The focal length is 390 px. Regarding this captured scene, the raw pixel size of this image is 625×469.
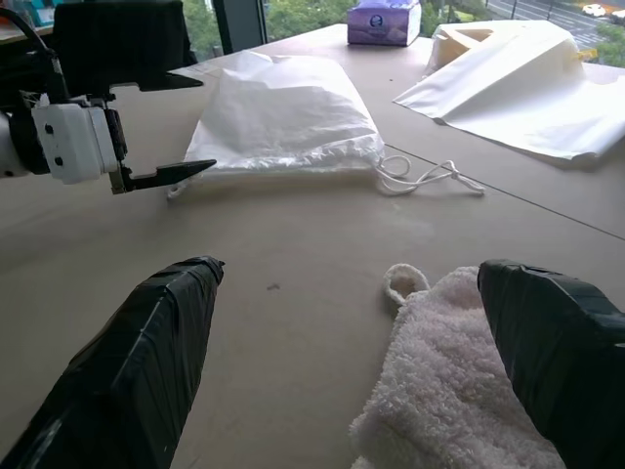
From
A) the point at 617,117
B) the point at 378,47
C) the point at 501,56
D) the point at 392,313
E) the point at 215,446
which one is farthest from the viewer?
the point at 378,47

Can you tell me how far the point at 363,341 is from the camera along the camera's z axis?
22.0 centimetres

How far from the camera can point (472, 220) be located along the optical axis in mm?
285

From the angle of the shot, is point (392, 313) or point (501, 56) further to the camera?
point (501, 56)

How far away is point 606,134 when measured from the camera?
33.0cm

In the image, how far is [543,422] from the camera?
0.239ft

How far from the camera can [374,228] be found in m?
0.29

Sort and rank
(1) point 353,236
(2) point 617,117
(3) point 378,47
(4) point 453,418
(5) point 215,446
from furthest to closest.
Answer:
(3) point 378,47 → (2) point 617,117 → (1) point 353,236 → (5) point 215,446 → (4) point 453,418

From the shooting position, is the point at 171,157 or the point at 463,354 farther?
the point at 171,157

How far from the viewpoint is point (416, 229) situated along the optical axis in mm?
286

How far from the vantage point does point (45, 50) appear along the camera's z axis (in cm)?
24.7

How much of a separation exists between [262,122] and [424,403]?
316 mm

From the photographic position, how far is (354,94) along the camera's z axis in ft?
1.38

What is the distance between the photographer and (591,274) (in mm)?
233

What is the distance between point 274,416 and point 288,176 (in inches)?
8.72

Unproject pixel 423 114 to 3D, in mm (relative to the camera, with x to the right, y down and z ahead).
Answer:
(133, -133, 426)

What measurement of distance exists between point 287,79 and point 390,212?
21.5 centimetres

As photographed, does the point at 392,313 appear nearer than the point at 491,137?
Yes

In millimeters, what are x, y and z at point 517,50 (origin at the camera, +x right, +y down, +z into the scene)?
(250, -216, 446)

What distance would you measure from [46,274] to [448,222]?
1.010 feet

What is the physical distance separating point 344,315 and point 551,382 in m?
0.17

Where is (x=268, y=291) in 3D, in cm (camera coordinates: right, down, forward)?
(-2.3, 3.7, 25.8)
